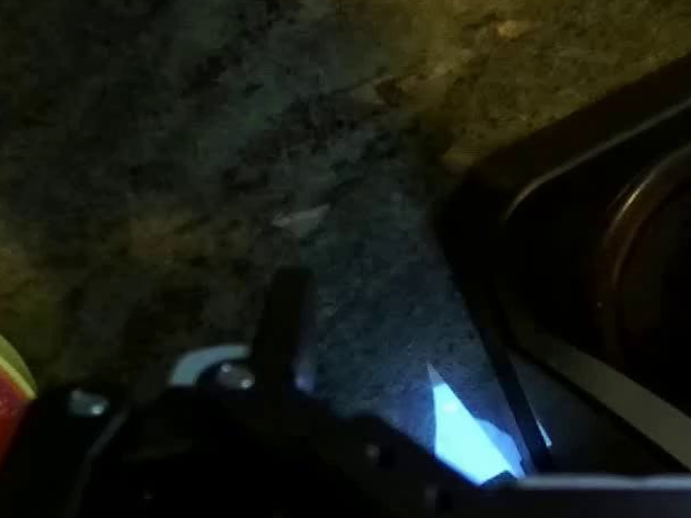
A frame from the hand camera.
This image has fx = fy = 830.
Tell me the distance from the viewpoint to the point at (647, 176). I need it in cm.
35.7
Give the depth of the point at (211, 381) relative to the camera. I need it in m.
0.116
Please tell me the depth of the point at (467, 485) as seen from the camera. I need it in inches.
3.5
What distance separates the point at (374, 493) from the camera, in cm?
8.7
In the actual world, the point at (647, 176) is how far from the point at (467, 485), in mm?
301
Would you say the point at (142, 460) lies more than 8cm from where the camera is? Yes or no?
Yes.
